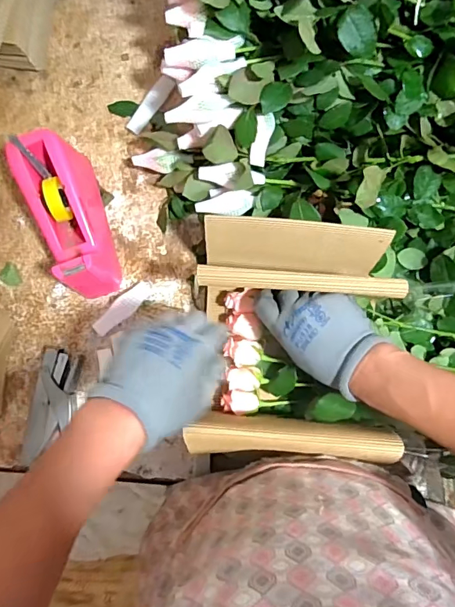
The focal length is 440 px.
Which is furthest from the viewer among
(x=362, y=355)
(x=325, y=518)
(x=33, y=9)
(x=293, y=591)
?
(x=33, y=9)

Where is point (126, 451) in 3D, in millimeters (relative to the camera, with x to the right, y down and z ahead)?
(-78, 114, 353)

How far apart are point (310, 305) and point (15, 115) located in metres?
0.51

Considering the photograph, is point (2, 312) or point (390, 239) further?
point (2, 312)

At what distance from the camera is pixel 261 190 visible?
56.2cm

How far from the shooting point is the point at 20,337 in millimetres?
610

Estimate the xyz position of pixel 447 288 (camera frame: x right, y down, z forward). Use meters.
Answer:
(0.283, -0.020, 0.566)

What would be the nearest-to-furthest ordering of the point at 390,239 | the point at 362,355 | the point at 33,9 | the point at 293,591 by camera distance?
the point at 293,591 < the point at 362,355 < the point at 390,239 < the point at 33,9

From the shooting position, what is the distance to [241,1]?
18.96 inches

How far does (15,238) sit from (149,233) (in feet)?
0.61

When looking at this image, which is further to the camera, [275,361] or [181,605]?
[275,361]

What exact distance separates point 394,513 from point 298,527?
99 mm

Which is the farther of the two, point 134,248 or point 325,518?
point 134,248

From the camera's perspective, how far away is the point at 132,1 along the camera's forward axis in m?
0.64

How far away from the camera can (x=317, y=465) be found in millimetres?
433

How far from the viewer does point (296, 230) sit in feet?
1.69

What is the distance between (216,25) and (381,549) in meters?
0.52

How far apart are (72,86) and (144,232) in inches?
9.44

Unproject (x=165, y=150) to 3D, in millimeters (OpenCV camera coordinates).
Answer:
(-81, -200, 570)

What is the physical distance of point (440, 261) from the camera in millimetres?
568

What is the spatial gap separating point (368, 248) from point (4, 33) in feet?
1.73

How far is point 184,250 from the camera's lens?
619mm

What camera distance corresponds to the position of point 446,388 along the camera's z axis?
37.9 cm
